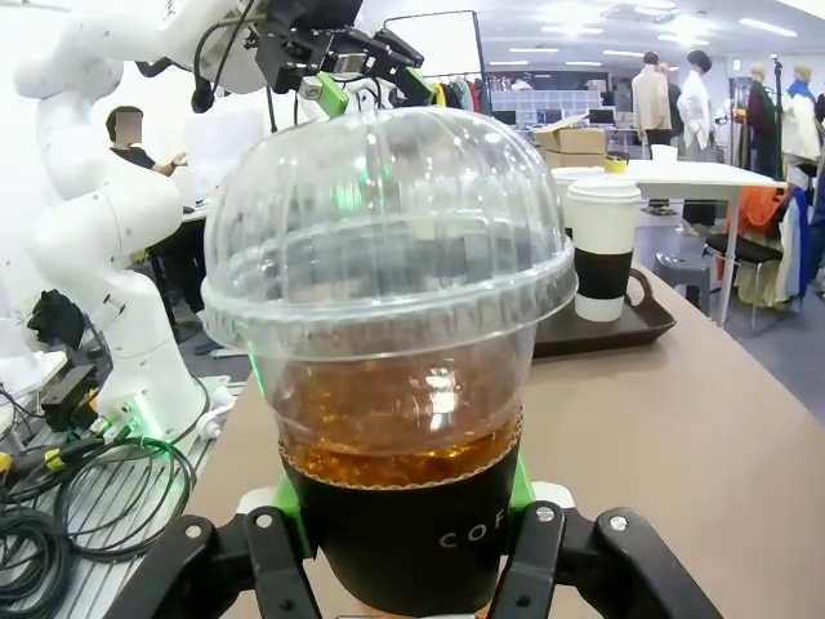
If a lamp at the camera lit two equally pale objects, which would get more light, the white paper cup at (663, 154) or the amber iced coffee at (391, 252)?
the amber iced coffee
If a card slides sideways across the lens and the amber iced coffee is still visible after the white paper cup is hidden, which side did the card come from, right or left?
right
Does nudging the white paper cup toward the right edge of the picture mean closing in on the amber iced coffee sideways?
no
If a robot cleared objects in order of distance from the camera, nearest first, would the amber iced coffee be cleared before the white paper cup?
yes
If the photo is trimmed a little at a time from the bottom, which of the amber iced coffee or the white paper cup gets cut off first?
the amber iced coffee
